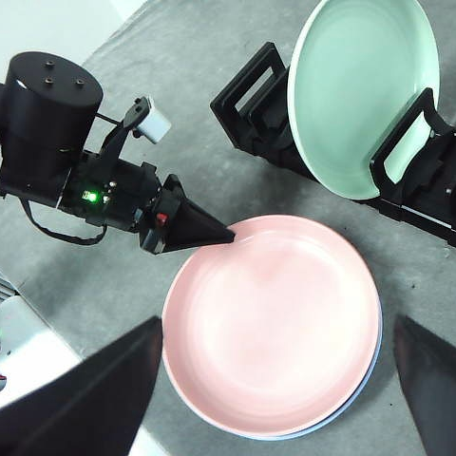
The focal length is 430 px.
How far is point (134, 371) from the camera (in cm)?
10.2
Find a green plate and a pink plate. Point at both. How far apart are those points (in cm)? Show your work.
Green plate: pixel (365, 59), depth ≈ 41.3 cm
Pink plate: pixel (272, 313), depth ≈ 42.7 cm
Difference across the image ≈ 26.3 cm
Depth difference = 42.7 − 41.3 = 1.4 cm
Total distance = √(difference across the image² + depth difference²) = √(26.3² + 1.4²) = 26.3 cm
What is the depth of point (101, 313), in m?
0.512
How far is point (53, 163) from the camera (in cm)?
33.2
